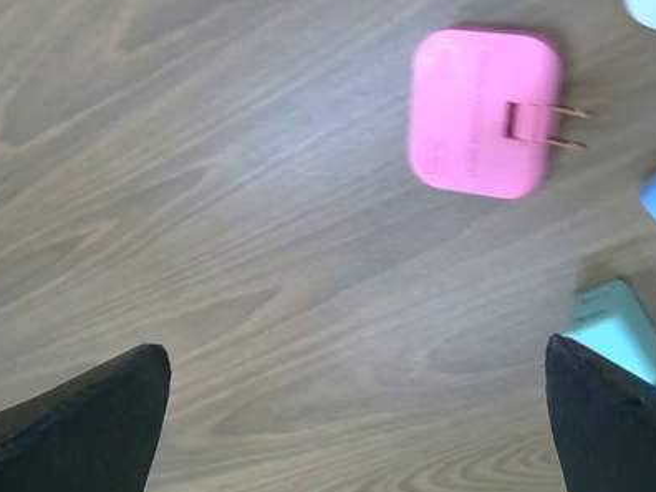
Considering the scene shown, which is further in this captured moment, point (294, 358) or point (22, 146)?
point (22, 146)

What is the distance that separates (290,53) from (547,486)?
0.249m

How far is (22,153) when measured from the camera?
1.282 ft

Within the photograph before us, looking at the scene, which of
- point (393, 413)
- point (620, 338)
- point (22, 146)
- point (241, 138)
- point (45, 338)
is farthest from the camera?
point (45, 338)

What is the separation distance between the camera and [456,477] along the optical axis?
0.350 m

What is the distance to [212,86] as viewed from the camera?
322mm

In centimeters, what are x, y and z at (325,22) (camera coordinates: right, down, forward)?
(-0.1, -9.6, 28.6)

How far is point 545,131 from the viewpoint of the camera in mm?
249

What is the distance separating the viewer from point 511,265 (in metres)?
0.291

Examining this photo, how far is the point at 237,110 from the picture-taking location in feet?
1.052

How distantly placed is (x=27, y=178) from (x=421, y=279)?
9.55 inches

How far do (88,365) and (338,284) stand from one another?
0.203 metres

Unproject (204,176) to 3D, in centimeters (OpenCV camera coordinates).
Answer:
(-6.3, -3.5, 34.4)

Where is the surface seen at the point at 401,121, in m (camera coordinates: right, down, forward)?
(0.033, -0.054, 0.288)

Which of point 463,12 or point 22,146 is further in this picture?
point 22,146

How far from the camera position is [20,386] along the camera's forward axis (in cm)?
48.1

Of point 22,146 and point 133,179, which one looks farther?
point 22,146

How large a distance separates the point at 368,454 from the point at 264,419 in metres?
0.067

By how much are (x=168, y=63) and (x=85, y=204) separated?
0.107 metres

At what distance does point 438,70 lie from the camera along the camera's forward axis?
0.255 meters

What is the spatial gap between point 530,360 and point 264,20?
19.9cm

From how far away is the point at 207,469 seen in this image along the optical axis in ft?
1.419

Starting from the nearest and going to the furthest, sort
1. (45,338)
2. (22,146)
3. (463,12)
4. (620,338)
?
(620,338) → (463,12) → (22,146) → (45,338)
